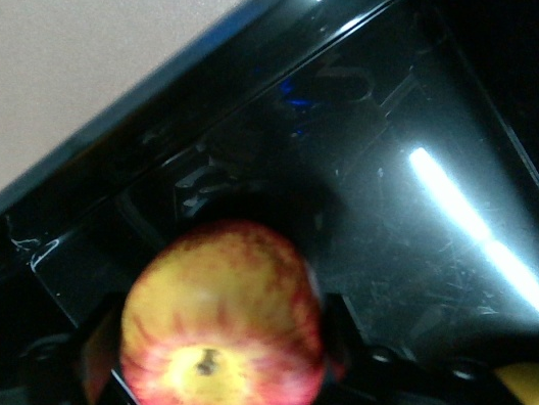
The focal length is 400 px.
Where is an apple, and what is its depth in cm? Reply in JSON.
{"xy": [222, 315], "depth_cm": 12.1}
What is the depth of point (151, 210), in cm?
18.4
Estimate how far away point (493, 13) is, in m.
0.13
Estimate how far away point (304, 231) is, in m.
0.18
